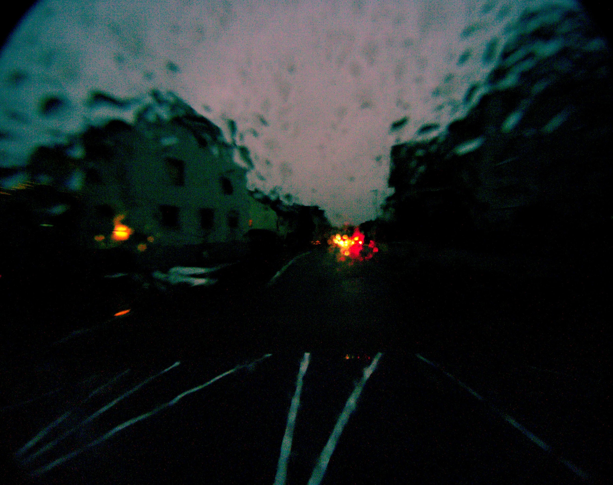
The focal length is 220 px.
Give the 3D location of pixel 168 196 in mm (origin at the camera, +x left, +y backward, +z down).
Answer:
(7321, -11356, -2537)

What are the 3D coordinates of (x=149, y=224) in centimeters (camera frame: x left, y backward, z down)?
(771, -1046, -99)

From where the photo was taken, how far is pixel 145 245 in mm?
10297

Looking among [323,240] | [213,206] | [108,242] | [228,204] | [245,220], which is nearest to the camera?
[108,242]

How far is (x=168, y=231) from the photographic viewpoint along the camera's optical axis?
37.1ft

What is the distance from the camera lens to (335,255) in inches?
832

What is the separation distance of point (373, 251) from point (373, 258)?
759 centimetres

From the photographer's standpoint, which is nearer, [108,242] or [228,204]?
[108,242]

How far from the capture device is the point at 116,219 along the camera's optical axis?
1011 centimetres

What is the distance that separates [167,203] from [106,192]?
2449 millimetres

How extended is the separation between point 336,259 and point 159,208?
11978 mm

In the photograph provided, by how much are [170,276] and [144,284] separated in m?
0.90

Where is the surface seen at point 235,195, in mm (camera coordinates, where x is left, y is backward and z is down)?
(5365, -15948, -3643)

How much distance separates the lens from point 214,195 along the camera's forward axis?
1413cm

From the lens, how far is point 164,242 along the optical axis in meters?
11.1

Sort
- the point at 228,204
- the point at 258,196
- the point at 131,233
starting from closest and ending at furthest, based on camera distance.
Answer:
1. the point at 131,233
2. the point at 228,204
3. the point at 258,196

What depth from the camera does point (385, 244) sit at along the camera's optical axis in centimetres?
1995

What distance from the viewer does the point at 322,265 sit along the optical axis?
1339 cm

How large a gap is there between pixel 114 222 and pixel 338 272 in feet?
35.6

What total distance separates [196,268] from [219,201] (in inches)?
230

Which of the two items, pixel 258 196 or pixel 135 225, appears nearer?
pixel 135 225

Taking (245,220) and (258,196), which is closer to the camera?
(245,220)

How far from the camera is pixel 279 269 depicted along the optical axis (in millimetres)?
12445
